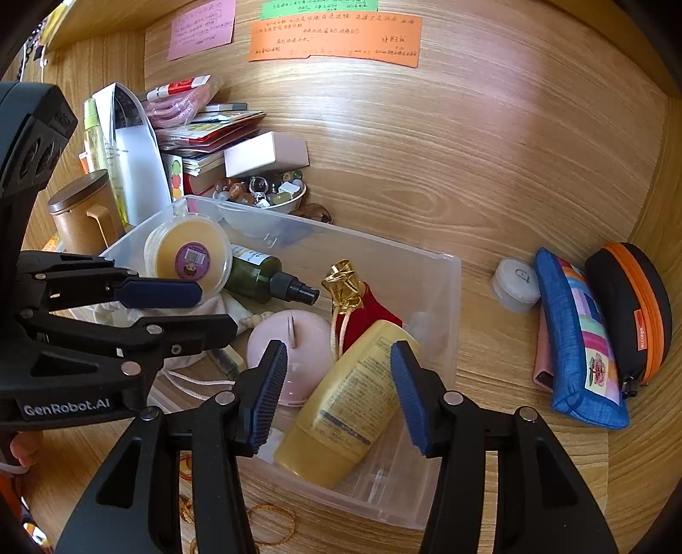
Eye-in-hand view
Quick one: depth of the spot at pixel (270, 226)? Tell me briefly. Measured from the camera, the spot at pixel (270, 226) is 20.7 cm away.
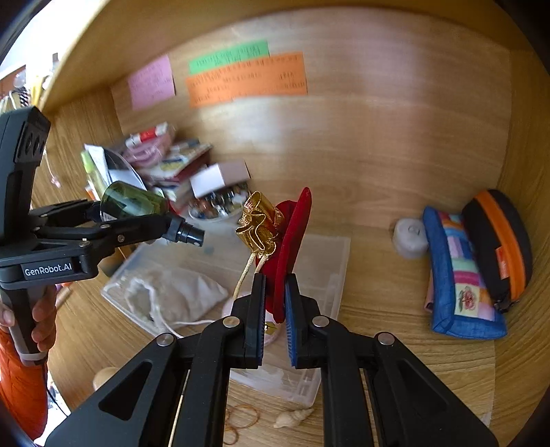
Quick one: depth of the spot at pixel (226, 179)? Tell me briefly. Measured from the camera, the spot at pixel (226, 179) is 30.8 cm away.
